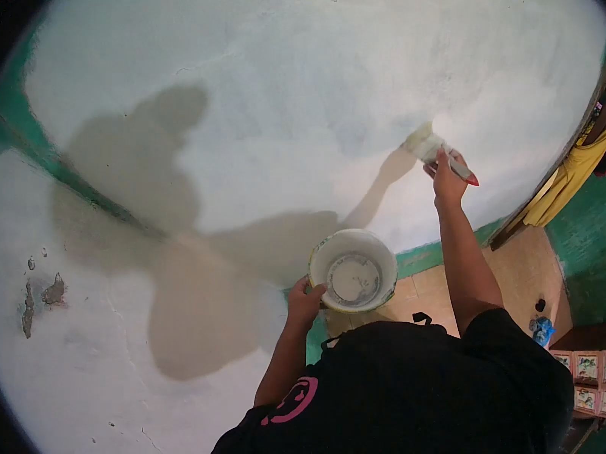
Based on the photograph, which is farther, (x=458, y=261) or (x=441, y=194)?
(x=441, y=194)

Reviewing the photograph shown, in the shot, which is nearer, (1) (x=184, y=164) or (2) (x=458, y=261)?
(2) (x=458, y=261)

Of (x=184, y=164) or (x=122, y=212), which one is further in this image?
(x=122, y=212)

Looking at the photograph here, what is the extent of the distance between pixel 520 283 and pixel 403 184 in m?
2.23

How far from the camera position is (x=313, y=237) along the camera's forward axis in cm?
75.2

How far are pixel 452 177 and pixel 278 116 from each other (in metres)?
0.33

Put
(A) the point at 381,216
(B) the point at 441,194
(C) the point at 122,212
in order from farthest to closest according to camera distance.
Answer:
(A) the point at 381,216, (C) the point at 122,212, (B) the point at 441,194

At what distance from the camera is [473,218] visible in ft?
3.70

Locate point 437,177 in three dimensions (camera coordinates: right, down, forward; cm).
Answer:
(24.8, -9.5, 37.4)

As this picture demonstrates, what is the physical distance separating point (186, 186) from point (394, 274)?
473 mm

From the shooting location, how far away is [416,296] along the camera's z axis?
1788 mm

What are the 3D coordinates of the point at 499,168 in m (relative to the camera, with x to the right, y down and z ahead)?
(0.765, -0.241, 0.653)

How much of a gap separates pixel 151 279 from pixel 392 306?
6.311 feet

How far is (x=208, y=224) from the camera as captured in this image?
57.0 cm

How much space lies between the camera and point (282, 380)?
394mm

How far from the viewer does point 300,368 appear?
418mm

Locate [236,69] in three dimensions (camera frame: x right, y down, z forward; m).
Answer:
(-0.095, -0.215, 0.257)

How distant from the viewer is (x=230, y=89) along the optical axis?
283 millimetres

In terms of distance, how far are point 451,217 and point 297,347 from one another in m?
0.39

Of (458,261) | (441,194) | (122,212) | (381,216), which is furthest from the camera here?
(381,216)

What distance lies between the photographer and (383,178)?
566 millimetres

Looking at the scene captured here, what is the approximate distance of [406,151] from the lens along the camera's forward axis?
0.47 metres

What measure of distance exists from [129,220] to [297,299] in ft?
1.46
